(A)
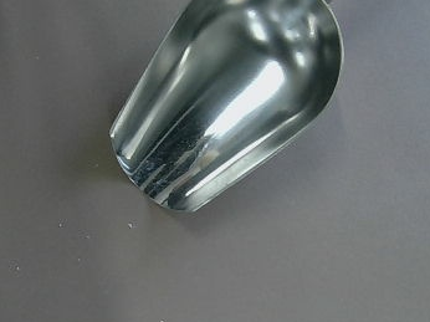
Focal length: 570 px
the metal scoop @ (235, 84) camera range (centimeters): 33.5
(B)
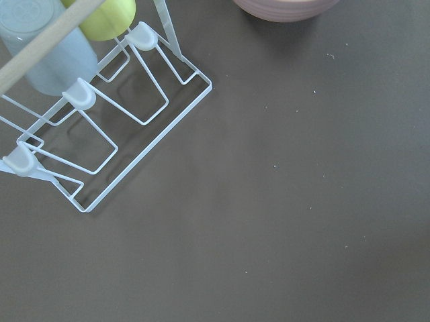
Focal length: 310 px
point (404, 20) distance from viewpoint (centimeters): 41.5
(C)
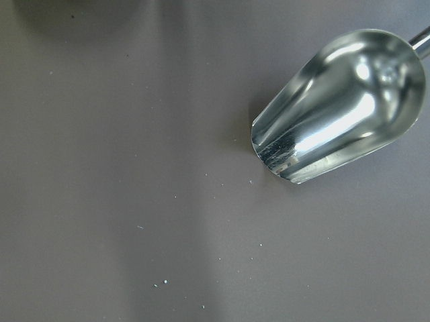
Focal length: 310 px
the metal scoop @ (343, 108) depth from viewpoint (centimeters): 26.5
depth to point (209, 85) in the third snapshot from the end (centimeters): 33.5
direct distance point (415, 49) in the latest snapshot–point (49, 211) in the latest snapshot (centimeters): 36.2
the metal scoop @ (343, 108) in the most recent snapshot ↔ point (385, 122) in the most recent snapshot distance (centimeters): 3.8
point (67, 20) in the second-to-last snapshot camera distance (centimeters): 23.9
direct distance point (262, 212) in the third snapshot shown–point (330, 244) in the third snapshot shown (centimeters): 7.1
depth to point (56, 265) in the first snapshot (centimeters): 34.9
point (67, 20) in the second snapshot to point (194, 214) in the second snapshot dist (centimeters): 24.0
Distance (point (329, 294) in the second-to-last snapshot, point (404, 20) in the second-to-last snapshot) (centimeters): 36.8
